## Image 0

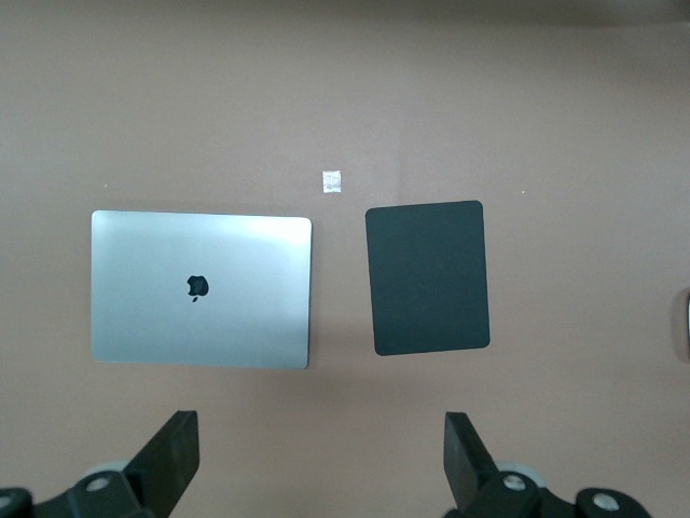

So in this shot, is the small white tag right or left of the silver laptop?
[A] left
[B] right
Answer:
B
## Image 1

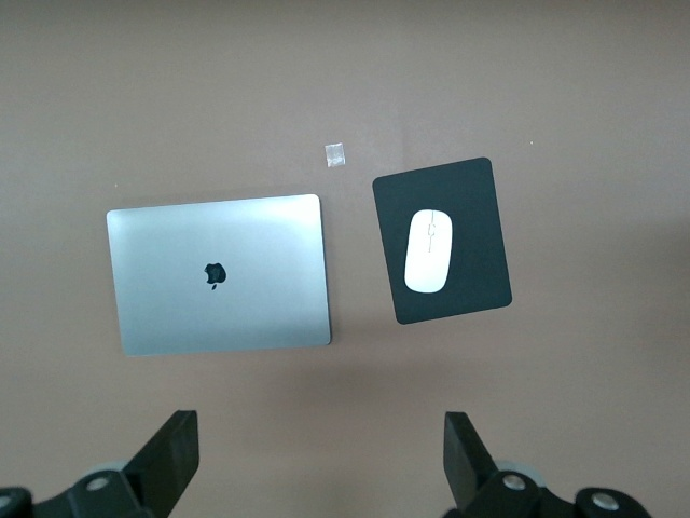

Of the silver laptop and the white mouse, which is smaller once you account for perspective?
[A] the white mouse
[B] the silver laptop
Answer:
A
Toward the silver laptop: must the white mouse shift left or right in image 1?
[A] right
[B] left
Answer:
B
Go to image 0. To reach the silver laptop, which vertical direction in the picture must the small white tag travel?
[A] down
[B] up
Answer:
A
